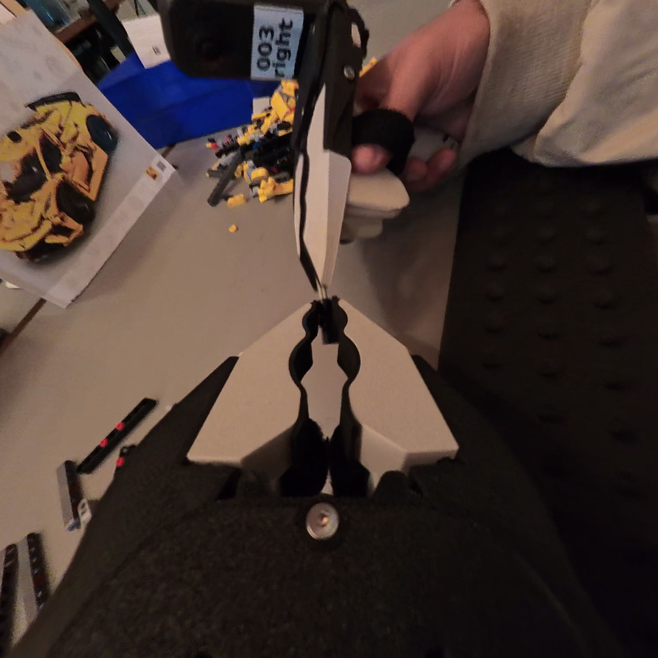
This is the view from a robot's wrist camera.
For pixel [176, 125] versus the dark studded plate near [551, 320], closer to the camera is the dark studded plate near [551, 320].
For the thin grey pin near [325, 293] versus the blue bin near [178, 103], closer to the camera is the thin grey pin.
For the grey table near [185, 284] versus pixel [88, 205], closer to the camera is the grey table near [185, 284].
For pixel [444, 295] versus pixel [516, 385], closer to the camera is pixel [516, 385].
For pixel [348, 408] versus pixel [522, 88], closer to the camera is pixel [348, 408].
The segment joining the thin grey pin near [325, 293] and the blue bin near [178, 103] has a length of 0.51 m.
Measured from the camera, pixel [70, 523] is 0.19 m away.
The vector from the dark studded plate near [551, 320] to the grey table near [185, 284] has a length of 0.31 m.
